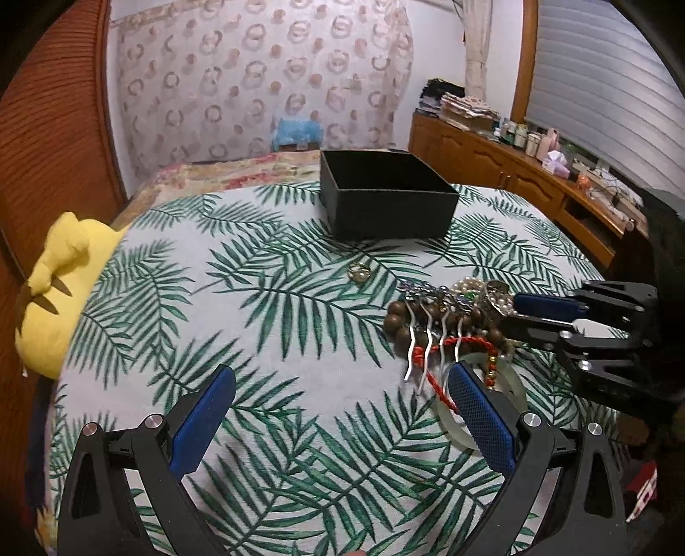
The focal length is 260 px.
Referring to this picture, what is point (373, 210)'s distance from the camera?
234 millimetres

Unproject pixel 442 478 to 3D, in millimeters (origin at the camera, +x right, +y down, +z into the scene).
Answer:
(58, 108, 115)

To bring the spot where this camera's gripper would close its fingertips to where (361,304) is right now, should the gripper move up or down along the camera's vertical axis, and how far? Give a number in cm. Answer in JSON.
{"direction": "up", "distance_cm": 2.5}

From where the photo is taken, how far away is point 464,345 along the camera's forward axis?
16.6cm

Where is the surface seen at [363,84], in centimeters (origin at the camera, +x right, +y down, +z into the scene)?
(16.4, -161.3, 158.2)

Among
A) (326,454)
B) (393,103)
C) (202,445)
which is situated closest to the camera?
(202,445)

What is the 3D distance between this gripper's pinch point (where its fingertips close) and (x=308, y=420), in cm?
4.6

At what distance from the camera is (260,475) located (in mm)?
113

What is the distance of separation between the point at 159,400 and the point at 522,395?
0.253 metres

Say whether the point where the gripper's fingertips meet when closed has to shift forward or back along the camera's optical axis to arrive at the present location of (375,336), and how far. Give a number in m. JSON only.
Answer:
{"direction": "forward", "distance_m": 0.054}

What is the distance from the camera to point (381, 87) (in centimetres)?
161.4

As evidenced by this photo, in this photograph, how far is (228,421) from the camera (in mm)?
133

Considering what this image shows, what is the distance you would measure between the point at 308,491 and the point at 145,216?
1.251 ft

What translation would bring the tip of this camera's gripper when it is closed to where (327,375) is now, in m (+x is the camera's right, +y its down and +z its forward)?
(-0.009, 0.019, 0.031)

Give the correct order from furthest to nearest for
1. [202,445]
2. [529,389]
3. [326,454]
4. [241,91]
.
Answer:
[241,91]
[529,389]
[326,454]
[202,445]

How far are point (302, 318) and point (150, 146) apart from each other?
2.255 meters

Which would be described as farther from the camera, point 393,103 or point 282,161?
point 393,103

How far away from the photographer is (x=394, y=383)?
15.9 centimetres

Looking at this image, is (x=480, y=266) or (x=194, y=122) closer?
(x=480, y=266)

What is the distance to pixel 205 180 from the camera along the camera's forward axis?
3.464ft

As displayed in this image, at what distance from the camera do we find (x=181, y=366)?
153 mm

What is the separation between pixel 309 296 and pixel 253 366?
0.072 m

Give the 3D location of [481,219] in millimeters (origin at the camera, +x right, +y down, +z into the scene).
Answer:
(195, -101, 323)

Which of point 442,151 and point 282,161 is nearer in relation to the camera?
point 282,161

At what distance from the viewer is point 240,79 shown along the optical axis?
1343 mm

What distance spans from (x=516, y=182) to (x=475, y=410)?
1.513 meters

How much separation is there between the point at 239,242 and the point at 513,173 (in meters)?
1.488
